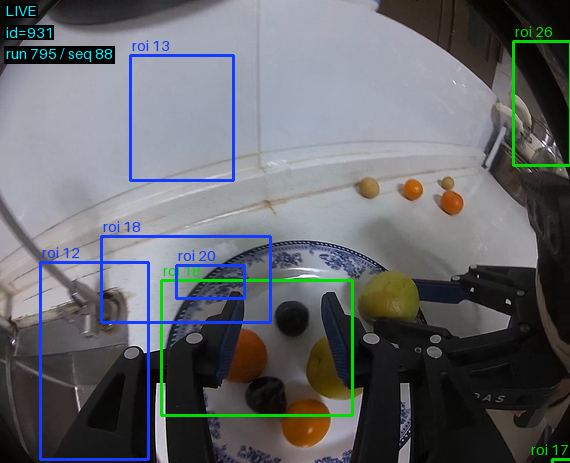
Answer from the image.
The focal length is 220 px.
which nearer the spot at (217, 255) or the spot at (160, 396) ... spot at (160, 396)
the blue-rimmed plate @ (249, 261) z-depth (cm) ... 20
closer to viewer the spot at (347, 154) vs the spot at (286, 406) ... spot at (286, 406)
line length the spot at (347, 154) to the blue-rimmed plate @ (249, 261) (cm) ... 19
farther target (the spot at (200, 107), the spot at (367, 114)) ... spot at (367, 114)
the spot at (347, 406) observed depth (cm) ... 12
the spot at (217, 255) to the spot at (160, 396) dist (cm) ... 15
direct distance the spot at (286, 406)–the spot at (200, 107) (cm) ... 25
